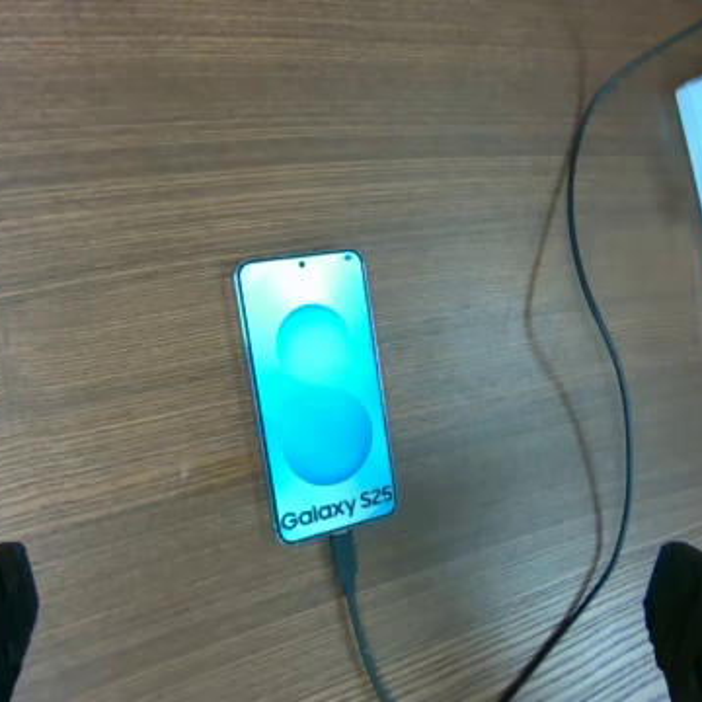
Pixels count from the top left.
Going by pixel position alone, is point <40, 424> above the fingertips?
yes

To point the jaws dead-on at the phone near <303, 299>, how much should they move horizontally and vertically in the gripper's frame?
0.022 m left; 0.046 m down

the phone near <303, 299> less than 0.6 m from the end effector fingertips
yes

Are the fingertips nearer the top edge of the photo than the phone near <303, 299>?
no

